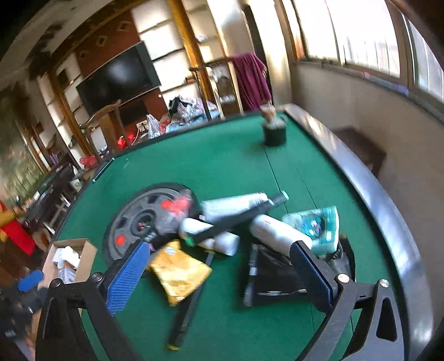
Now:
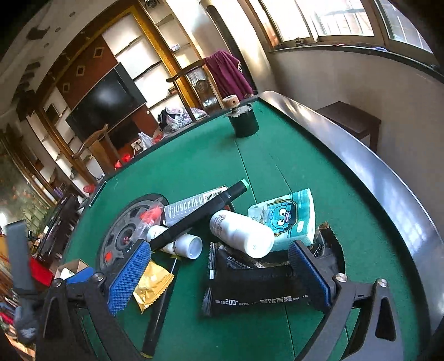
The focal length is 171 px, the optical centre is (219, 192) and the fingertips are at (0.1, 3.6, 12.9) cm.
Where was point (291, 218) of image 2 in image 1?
[320, 229]
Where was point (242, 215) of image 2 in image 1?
[286, 223]
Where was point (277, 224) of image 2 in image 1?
[308, 232]
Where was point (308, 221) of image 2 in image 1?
[335, 233]
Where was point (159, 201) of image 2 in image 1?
[187, 193]
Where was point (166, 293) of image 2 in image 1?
[202, 286]
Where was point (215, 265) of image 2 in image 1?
[258, 264]
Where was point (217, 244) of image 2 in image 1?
[259, 245]
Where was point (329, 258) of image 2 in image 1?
[345, 259]
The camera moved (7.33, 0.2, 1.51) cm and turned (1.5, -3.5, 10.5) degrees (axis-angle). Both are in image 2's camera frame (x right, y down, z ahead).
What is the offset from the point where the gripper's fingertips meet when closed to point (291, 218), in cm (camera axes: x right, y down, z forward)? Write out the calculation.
Same point in image 1: (320, 229)
Lens distortion: too large to triangulate
Depth by eye ≈ 14.7 cm
Right of the camera ≈ 6.7 cm
Down from the camera ≈ 2.4 cm
From the fingertips = (right, down, depth) − fingertips = (6.7, 2.4, 14.7) − (0.1, 3.6, 12.9) = (6.6, -1.2, 1.8) cm
Between the fingers? no
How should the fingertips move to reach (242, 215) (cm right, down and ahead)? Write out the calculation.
Same point in image 1: (286, 223)
Lens distortion: too large to triangulate
Depth by eye ≈ 16.7 cm
Right of the camera = (x − centre x) × depth ÷ focal length = (242 − 219) × 16.7 ÷ 171 = 2.2 cm
Down from the camera = (y − centre y) × depth ÷ focal length = (215 − 192) × 16.7 ÷ 171 = 2.2 cm
From the fingertips = (right, down, depth) − fingertips = (2.2, 2.2, 16.7) − (0.1, 3.6, 12.9) = (2.1, -1.4, 3.8) cm
Between the fingers? no
